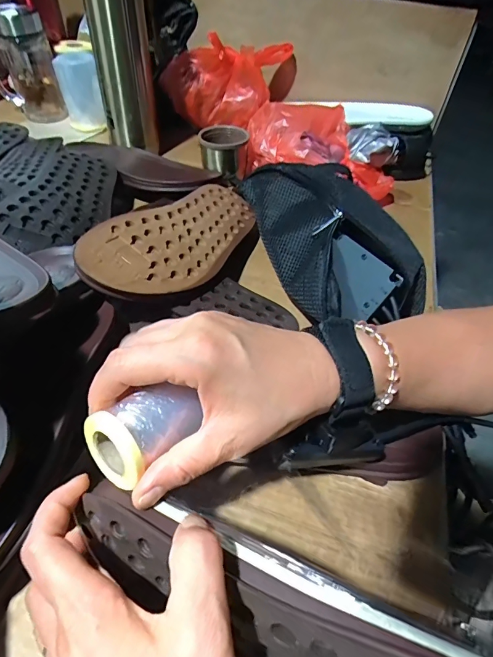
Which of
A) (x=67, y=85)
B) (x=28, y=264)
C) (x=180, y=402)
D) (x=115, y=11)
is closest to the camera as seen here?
(x=180, y=402)

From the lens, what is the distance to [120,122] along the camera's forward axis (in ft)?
1.94

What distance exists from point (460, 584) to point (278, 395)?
0.31 meters

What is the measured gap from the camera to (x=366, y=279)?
34.4 cm

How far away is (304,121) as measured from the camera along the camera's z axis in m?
0.55

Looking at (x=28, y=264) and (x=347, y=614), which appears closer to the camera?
(x=347, y=614)

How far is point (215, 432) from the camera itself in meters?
0.20

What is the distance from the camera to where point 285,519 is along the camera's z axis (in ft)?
0.89

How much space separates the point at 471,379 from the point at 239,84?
1.953 feet

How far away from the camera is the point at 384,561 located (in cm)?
25.5

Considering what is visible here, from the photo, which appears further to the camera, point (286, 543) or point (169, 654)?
point (286, 543)

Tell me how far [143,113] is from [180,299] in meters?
0.41

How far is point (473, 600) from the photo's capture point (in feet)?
1.13

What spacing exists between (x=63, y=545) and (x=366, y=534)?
193mm

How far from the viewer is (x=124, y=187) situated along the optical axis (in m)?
0.55

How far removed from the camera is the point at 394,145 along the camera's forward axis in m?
0.57

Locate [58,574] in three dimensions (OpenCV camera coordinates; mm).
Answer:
(-84, 110, 175)

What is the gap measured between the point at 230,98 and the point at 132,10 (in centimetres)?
18.6

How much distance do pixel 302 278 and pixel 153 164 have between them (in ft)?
1.14

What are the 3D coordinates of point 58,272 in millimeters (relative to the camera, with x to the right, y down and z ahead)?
(-160, -48, 331)

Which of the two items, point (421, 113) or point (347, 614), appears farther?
point (421, 113)

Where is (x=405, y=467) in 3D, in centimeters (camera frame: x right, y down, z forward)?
(11.9, 10.3, 28.9)

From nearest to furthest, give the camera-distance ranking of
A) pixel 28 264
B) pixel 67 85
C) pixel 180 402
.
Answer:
1. pixel 180 402
2. pixel 28 264
3. pixel 67 85
